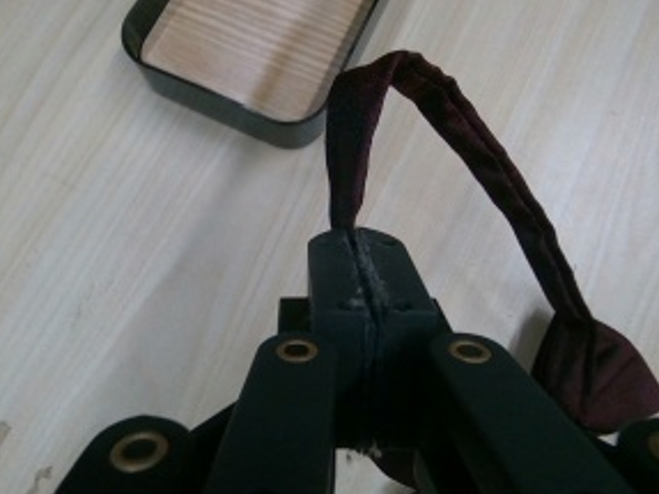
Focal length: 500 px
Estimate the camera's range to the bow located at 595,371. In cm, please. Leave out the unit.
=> 21.7
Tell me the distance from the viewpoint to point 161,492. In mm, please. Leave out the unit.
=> 51
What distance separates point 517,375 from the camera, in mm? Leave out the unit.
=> 70
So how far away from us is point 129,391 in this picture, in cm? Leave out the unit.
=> 21.3
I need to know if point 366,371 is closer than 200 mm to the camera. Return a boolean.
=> true
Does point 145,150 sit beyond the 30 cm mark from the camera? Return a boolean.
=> false
